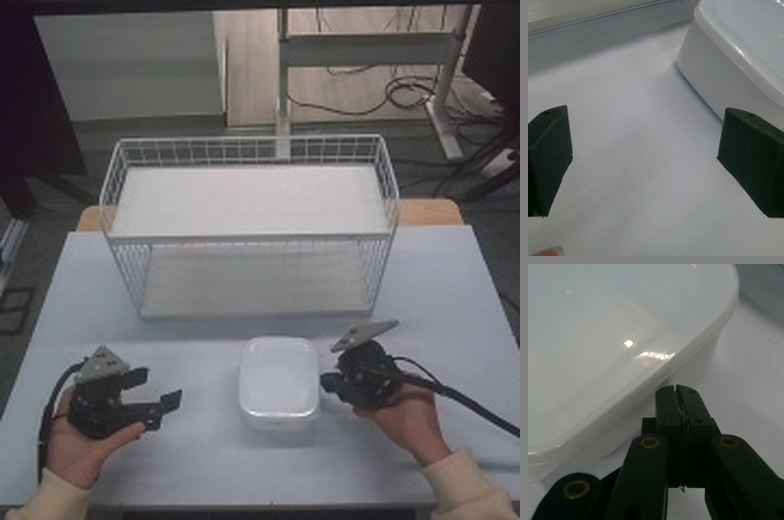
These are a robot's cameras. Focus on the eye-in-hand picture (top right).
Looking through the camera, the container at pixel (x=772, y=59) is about 0.178 m away.
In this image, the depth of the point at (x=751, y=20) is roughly 0.198 m.
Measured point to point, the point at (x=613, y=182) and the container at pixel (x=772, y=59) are 0.146 m apart.
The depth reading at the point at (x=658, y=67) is 0.232 m.
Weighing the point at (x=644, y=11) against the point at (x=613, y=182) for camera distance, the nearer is the point at (x=613, y=182).
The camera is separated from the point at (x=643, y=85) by 0.215 m.
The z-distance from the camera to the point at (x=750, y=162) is 0.092 m.
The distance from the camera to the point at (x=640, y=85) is 0.213 m.
